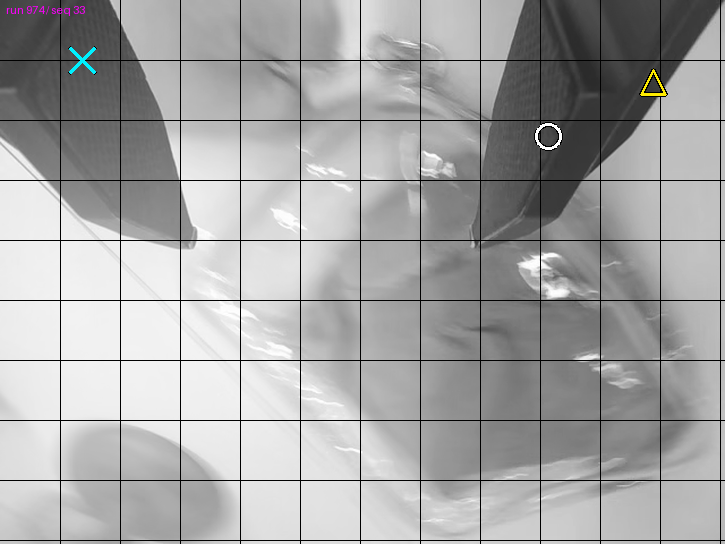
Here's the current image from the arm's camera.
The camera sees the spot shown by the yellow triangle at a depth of six centimetres.
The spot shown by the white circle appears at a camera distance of six centimetres.
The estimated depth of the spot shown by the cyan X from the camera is six centimetres.
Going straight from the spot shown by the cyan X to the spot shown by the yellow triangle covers eight centimetres.
